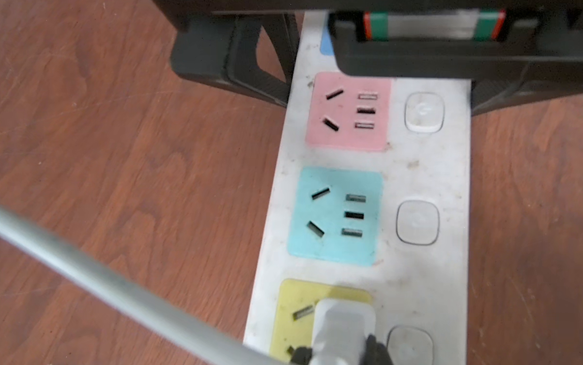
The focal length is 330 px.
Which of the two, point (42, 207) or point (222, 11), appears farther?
point (42, 207)

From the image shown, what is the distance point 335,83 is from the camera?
0.135 metres

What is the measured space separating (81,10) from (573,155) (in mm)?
303

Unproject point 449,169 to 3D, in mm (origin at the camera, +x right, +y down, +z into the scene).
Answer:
(59, -4, 112)

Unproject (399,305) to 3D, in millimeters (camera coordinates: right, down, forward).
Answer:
(37, 39, 106)

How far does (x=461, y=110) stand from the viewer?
0.116 meters

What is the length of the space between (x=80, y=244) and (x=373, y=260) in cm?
15.4

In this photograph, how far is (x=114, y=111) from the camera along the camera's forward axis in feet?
0.685

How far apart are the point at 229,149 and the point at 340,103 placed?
0.072m

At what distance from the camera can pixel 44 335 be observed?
0.583 ft

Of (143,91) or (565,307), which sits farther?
(143,91)

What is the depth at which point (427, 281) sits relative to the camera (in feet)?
0.344

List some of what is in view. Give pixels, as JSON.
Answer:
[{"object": "white plug", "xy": [342, 328]}]

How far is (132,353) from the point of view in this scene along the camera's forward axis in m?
0.163

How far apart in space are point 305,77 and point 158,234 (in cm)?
10.4

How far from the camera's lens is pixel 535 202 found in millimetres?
129

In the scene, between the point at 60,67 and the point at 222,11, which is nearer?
the point at 222,11

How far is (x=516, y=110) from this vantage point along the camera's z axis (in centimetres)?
14.2
